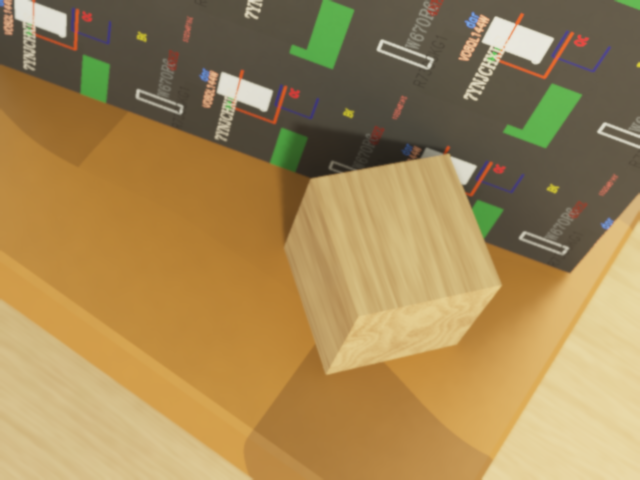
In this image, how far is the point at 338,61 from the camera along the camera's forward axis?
1.091ft

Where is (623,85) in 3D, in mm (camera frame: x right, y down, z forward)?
(73, -37, 308)

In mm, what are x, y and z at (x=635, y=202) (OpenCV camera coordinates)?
(100, -12, 404)

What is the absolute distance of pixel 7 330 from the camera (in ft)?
3.451

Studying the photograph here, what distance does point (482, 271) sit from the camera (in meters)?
0.334

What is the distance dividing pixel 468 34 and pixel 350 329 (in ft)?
0.264

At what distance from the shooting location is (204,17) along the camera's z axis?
1.093 feet

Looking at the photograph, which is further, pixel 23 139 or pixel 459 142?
pixel 23 139

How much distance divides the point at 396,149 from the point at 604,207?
60 millimetres

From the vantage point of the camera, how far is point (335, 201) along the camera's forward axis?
13.20 inches

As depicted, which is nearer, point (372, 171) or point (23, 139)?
point (372, 171)

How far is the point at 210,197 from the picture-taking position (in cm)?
37.5

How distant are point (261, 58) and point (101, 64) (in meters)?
0.053

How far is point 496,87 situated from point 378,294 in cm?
6.0

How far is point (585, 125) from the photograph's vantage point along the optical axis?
1.067 feet

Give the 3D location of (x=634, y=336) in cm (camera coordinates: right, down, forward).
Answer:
(28.7, 8.8, 116.9)

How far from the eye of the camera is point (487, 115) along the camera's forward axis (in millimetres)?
333

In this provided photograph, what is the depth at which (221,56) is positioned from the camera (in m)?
0.345

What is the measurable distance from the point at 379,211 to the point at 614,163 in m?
0.063

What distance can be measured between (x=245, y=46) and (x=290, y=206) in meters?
0.059
